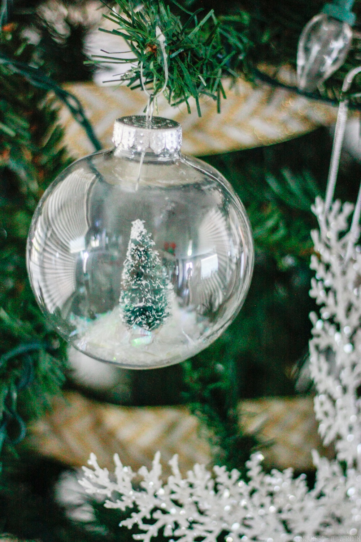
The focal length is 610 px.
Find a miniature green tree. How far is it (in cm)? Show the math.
Pixel: (143, 282)
Edge pixels: (138, 219), (147, 329)
Size in the image = √((147 - 138)² + (329 - 219)²) = 110 px
Real size ≈ 3.9 cm
Distance from the camera = focal length · real size / size in the image = 610 · 3.9 / 110 = 21.6 cm
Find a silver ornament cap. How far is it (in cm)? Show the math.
Pixel: (147, 134)
Edge pixels: (113, 132), (181, 137)
Size in the image = √((181 - 113)² + (137 - 132)²) = 68 px
Real size ≈ 2.4 cm
Distance from the camera = focal length · real size / size in the image = 610 · 2.4 / 68 = 21.5 cm
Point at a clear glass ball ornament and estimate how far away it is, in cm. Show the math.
Pixel: (139, 251)
Edge pixels: (135, 368), (144, 116)
Size in the image = √((144 - 135)² + (368 - 116)²) = 252 px
Real size ≈ 9.0 cm
Distance from the camera = focal length · real size / size in the image = 610 · 9.0 / 252 = 21.8 cm
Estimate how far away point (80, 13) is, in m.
0.31
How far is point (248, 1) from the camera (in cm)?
28.8
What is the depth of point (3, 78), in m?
0.30
